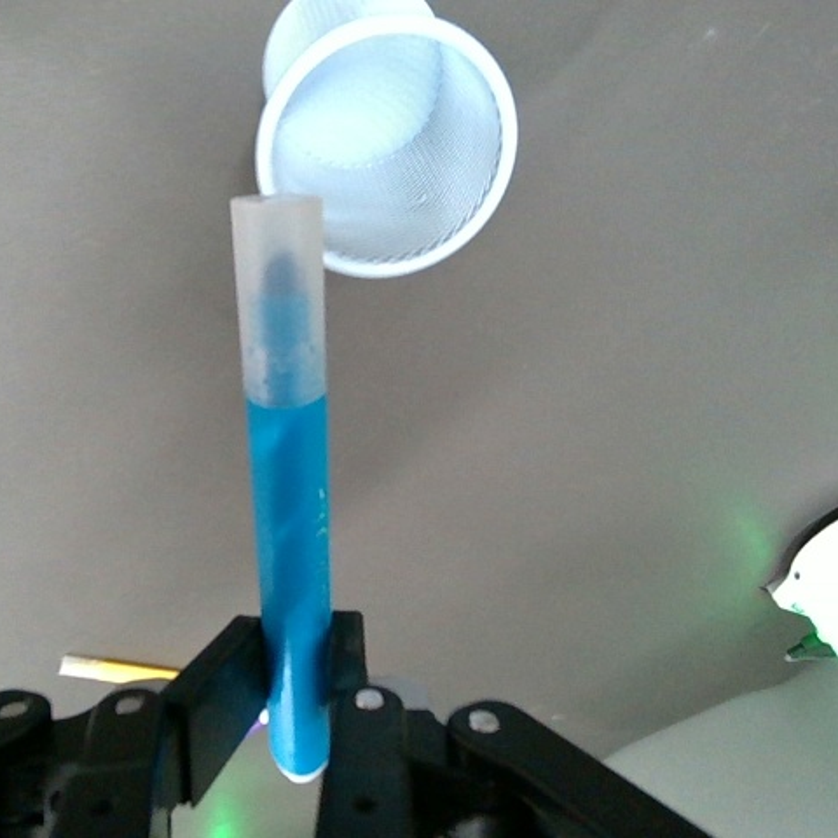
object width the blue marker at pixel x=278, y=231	1.4 cm
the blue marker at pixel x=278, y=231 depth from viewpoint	11.3 cm
